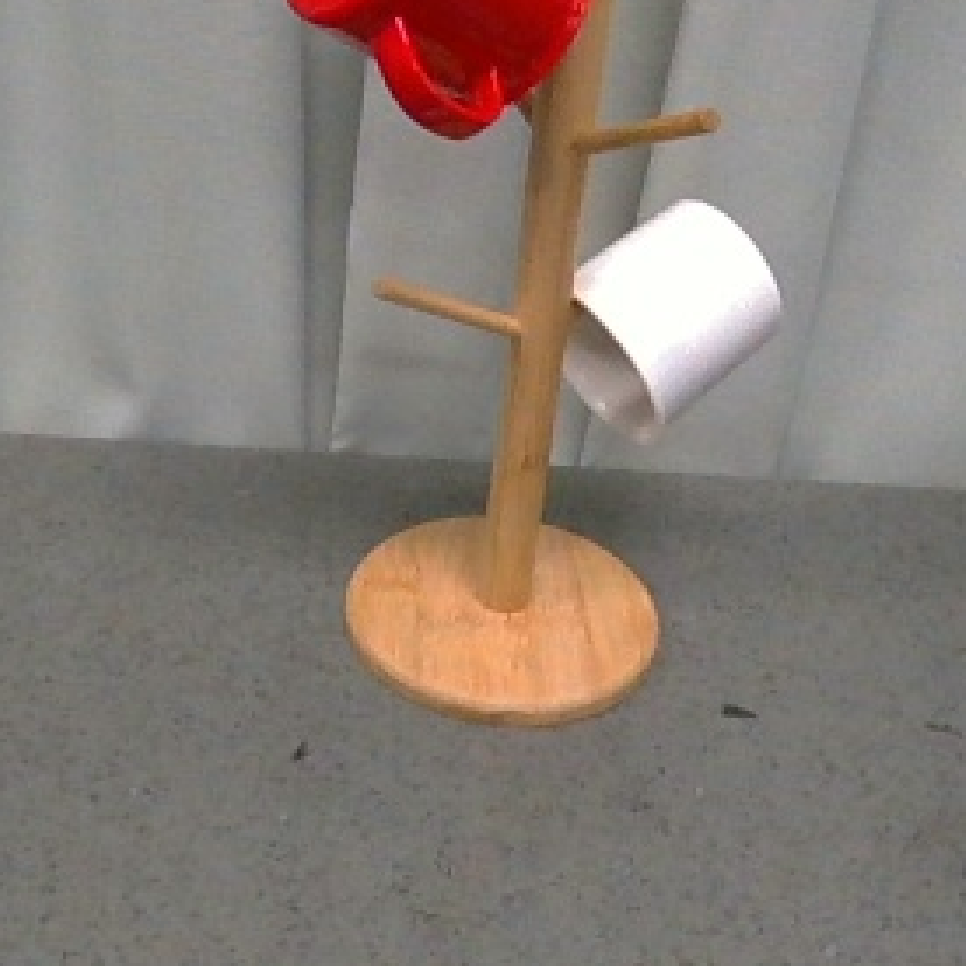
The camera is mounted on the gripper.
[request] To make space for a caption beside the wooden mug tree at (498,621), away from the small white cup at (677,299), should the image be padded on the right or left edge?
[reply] Left
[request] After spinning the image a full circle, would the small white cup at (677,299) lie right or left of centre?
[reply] Right
